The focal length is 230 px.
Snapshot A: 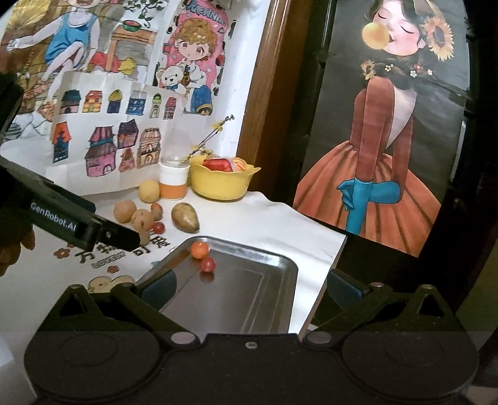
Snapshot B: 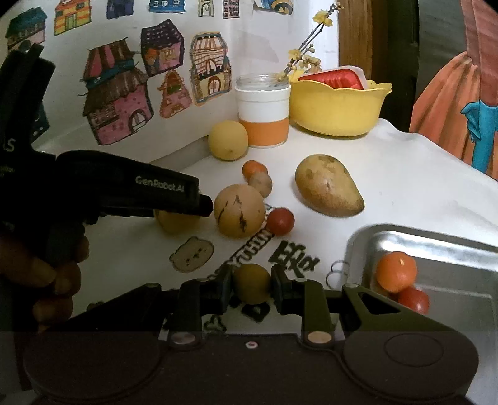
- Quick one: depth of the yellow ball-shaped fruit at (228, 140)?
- 297 millimetres
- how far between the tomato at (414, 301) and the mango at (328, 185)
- 121 millimetres
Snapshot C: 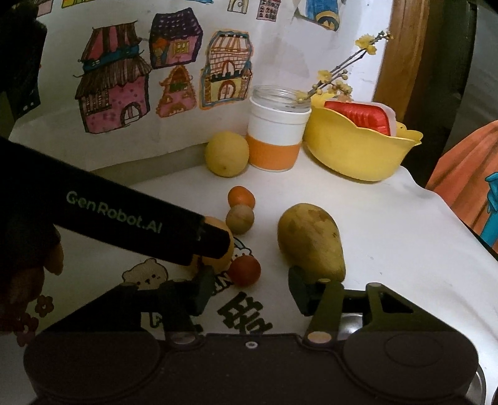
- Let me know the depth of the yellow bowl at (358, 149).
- 281 millimetres
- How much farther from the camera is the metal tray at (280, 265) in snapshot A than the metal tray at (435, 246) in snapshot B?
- 241 millimetres
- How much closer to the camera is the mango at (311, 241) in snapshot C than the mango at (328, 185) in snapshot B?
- 27 millimetres
